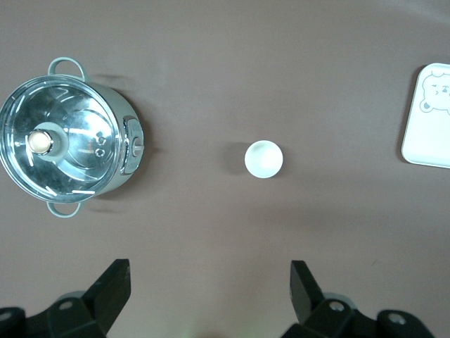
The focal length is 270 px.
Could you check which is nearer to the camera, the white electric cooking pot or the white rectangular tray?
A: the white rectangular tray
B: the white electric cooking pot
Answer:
B
